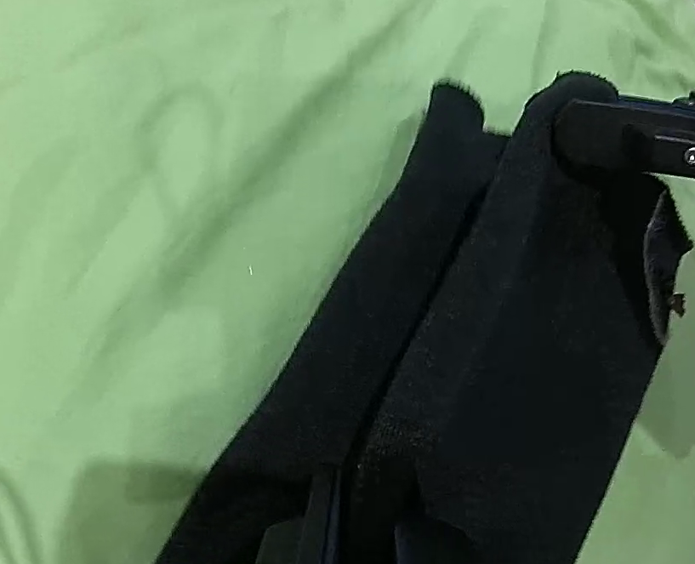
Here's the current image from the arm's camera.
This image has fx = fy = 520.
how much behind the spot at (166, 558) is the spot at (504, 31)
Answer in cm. 11.8
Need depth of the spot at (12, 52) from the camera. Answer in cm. 13.3
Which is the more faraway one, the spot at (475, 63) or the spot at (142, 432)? spot at (475, 63)
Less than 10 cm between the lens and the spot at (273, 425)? No
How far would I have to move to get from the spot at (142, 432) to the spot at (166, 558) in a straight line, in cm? 3.3
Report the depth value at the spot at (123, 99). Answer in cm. 14.5
